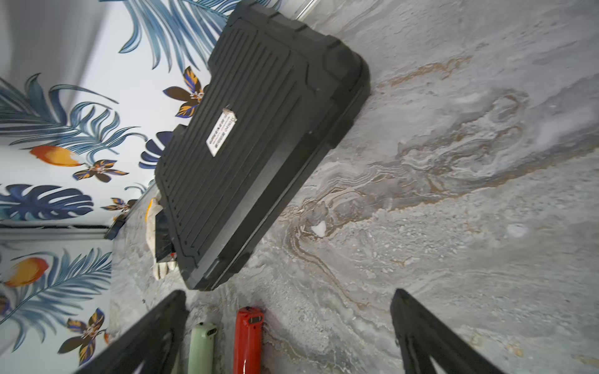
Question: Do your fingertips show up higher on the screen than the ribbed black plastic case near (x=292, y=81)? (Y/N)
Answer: N.

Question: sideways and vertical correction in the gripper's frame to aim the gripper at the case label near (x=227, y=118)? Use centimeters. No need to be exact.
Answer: Left 9 centimeters; up 3 centimeters.

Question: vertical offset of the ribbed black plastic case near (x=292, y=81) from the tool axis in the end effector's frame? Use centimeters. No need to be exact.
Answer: Up 8 centimeters.

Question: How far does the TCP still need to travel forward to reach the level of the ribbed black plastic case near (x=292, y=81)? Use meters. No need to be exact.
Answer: 0.19 meters.

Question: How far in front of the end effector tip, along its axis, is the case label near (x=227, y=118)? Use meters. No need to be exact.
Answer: 0.25 meters.

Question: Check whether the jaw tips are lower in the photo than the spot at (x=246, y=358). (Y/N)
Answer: N.

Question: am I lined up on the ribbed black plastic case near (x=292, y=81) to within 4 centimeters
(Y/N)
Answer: N.

